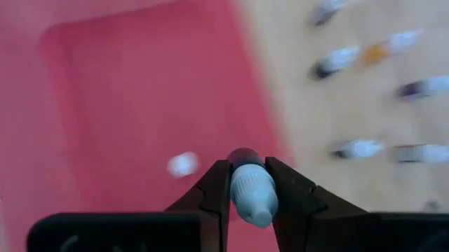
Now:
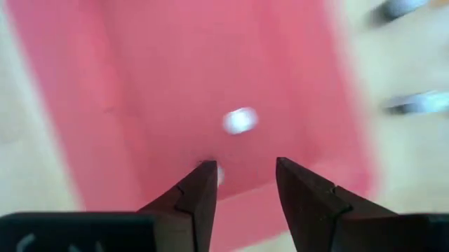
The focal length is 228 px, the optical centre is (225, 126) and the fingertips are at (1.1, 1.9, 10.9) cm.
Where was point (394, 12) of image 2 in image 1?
[328, 69]
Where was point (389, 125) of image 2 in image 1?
[334, 168]
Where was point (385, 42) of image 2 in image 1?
[324, 94]
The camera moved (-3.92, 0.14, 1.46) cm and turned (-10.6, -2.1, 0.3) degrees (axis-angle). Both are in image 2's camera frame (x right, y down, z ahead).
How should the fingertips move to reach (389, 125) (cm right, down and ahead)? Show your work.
Same point in image 1: (334, 168)
Lens distortion: small
Without the rotation = (334, 168) rotated by (10.6, 2.1, -0.3) degrees = (343, 125)
Parallax in x = 343 − 389 = -46 px
Pixels from centre = 343 − 225 = 118 px
Depth = (focal length × move right − pixels from centre × move ahead) ÷ parallax = (228 × (-3.92) − 118 × 1.46) ÷ (-46) = (-893.76 − 172.28) ÷ (-46) = -1066.04 ÷ (-46) = 23.2 cm
Right of the camera ≈ 16.9 cm
Down from the camera ≈ -0.1 cm
Offset = (right, down, depth) − fingertips = (16.9, -0.1, 23.2) − (1.1, 1.9, 10.9) = (15.8, -2.0, 12.3) cm
Between the fingers? no
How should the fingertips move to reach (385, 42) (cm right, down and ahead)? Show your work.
Same point in image 1: (324, 94)
Lens distortion: small
Without the rotation = (324, 94) rotated by (10.6, 2.1, -0.3) degrees = (339, 48)
Parallax in x = 339 − 385 = -46 px
Pixels from centre = 339 − 225 = 114 px
Depth = (focal length × move right − pixels from centre × move ahead) ÷ parallax = (228 × (-3.92) − 114 × 1.46) ÷ (-46) = (-893.76 − 166.44) ÷ (-46) = -1060.2 ÷ (-46) = 23.0 cm
Right of the camera ≈ 16.4 cm
Down from the camera ≈ -8.7 cm
Offset = (right, down, depth) − fingertips = (16.4, -8.7, 23.0) − (1.1, 1.9, 10.9) = (15.3, -10.6, 12.1) cm
Between the fingers? no
